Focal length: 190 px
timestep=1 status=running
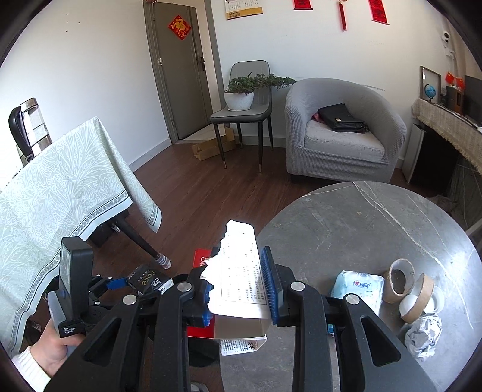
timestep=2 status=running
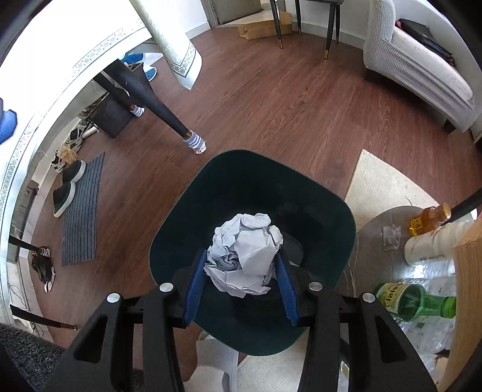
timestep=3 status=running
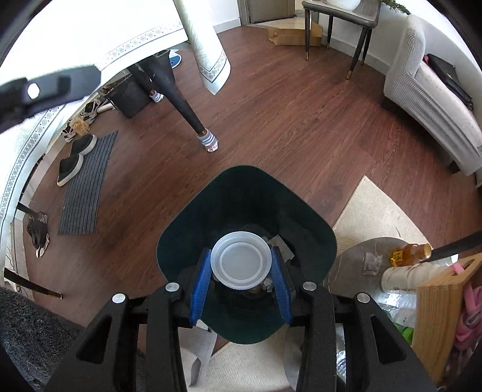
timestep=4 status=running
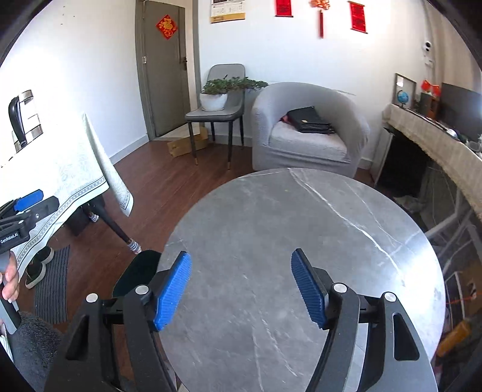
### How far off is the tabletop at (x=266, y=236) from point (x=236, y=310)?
around 11.7 centimetres

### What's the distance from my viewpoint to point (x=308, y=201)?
around 32.2 centimetres

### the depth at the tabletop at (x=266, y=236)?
around 26.4 centimetres

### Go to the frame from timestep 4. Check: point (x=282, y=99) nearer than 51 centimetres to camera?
no

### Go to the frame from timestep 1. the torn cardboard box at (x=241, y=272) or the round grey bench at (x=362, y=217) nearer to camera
the torn cardboard box

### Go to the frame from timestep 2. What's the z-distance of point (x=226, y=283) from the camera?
around 10.1 centimetres

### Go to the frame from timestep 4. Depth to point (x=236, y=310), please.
around 18.1 centimetres

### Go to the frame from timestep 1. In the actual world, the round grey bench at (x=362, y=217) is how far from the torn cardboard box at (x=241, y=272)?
around 24.0 centimetres

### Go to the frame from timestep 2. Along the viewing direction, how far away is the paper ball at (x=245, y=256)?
around 10.4 centimetres

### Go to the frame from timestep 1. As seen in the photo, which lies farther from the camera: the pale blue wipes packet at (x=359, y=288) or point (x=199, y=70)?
point (x=199, y=70)

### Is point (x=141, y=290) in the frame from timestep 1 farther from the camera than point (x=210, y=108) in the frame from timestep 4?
no

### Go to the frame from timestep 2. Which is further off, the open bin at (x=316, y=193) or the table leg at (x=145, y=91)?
the table leg

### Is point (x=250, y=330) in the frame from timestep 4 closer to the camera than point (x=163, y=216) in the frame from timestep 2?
yes

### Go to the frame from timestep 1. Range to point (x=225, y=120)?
around 118.3 centimetres

